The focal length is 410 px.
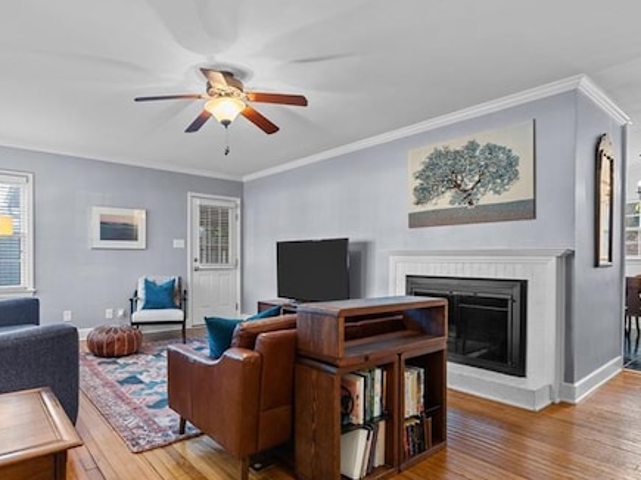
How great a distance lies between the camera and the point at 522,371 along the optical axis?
345 centimetres

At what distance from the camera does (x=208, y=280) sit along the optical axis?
6379 millimetres

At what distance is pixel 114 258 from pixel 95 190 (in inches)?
36.9

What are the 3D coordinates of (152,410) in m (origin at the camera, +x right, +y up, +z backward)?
(-1.24, -1.25, -2.82)

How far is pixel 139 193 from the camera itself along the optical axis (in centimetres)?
568

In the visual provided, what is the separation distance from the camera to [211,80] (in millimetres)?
2805

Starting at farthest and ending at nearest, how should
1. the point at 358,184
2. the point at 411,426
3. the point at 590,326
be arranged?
the point at 358,184, the point at 590,326, the point at 411,426

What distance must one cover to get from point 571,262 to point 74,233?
5.42 meters

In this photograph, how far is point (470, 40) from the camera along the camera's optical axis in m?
2.84

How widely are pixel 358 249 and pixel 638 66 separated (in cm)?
284

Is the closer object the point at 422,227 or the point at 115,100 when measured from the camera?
the point at 115,100

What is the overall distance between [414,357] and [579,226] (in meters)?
2.00

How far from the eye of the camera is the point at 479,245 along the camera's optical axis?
395 centimetres

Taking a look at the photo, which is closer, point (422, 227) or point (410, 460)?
point (410, 460)

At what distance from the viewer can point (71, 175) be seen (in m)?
5.09

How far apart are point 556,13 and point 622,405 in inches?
112

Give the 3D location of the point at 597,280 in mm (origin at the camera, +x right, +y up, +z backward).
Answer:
(2385, -375, -3862)

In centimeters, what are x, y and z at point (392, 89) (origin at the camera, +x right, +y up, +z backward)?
(56, 121, -354)

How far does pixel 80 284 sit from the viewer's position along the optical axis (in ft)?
16.7

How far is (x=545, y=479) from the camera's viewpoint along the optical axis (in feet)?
7.18

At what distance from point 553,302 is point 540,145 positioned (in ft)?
4.23

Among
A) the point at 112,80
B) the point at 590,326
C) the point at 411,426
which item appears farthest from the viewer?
the point at 590,326

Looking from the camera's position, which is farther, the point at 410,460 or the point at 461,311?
the point at 461,311
